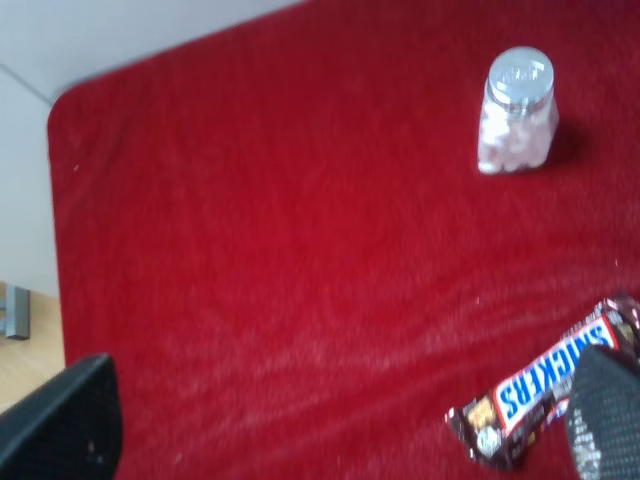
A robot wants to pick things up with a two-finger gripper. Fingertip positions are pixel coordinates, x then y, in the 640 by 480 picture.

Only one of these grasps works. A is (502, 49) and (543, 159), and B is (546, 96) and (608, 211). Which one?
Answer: A

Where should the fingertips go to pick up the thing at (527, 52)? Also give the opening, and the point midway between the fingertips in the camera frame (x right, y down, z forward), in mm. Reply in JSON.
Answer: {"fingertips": [[440, 121], [599, 98]], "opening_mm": 81, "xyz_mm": [106, -67, 326]}

